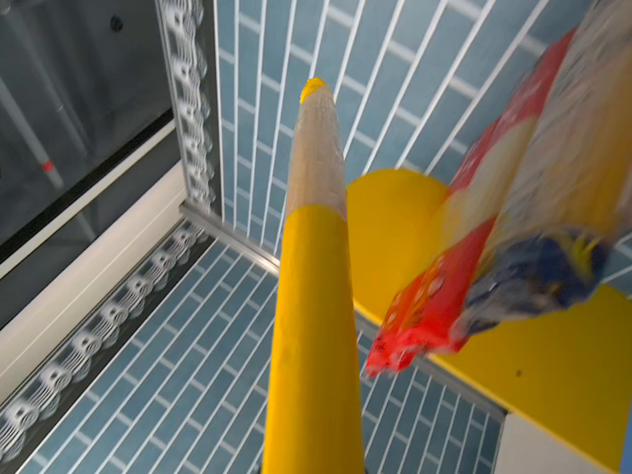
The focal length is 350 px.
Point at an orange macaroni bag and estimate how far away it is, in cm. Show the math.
Location: (422, 326)
Opposite edges: (417, 353), (570, 41)
Span in pixels = sqrt((570 - 417)^2 + (353 - 41)^2) = 347 px
Actual span: about 24.4 cm
Distance = focal length * actual span / span in pixels = 350 * 24.4 / 347 = 24.6 cm
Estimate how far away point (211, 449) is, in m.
0.701
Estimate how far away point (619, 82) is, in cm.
15.7
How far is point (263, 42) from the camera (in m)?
0.478
